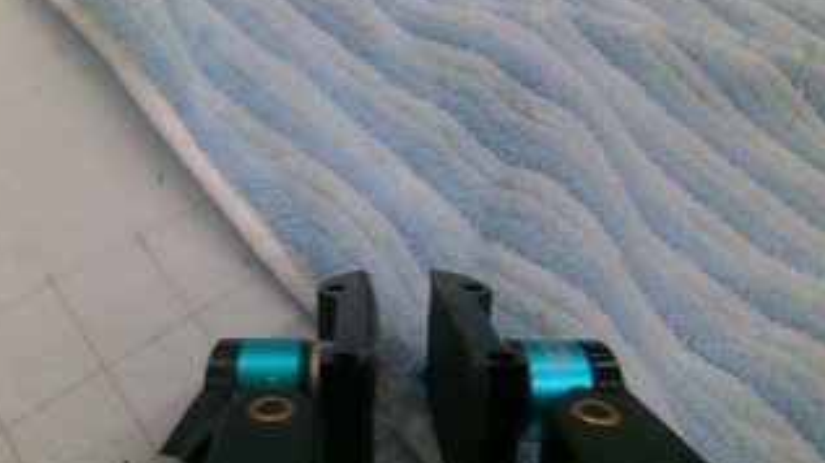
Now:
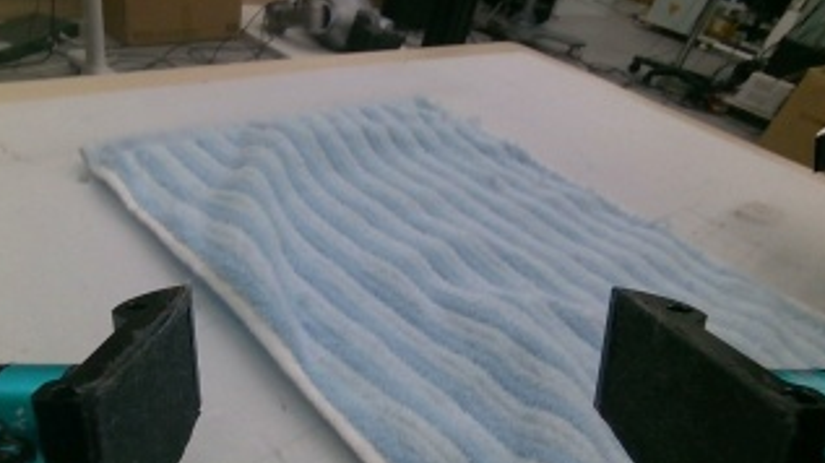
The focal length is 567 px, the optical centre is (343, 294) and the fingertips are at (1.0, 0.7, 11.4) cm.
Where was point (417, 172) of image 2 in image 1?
out of view
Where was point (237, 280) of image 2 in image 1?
[98, 4]
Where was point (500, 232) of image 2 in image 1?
out of view
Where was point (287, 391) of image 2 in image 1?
[165, 157]
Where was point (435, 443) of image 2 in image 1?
[361, 220]
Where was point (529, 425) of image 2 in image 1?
[505, 193]
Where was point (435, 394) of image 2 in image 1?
[378, 152]
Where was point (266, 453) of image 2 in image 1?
[125, 240]
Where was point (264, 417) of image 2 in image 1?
[130, 193]
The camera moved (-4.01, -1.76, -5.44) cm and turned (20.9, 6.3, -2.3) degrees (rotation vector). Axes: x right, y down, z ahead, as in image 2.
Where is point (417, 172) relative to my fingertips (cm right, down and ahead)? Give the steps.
Match in image 1: out of view, so can't triangulate
Estimated depth ≈ 33.9 cm
Right of the camera = (x − centre x) × depth ÷ focal length = (417 − 343) × 33.9 ÷ 567 = 4.4 cm
Down from the camera = (y − centre y) × depth ÷ focal length = (172 − 294) × 33.9 ÷ 567 = -7.3 cm
From the fingertips = (right, down, depth) − fingertips = (4.4, -7.3, 33.9) − (1.0, 0.7, 11.4) = (3.4, -8.0, 22.5) cm
Between the fingers? no
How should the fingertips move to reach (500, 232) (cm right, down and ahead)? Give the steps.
Match in image 1: out of view, so can't triangulate
Estimated depth ≈ 30.3 cm
Right of the camera = (x − centre x) × depth ÷ focal length = (500 − 343) × 30.3 ÷ 567 = 8.4 cm
Down from the camera = (y − centre y) × depth ÷ focal length = (232 − 294) × 30.3 ÷ 567 = -3.3 cm
From the fingertips = (right, down, depth) − fingertips = (8.4, -3.3, 30.3) − (1.0, 0.7, 11.4) = (7.4, -4.0, 18.9) cm
Between the fingers? no
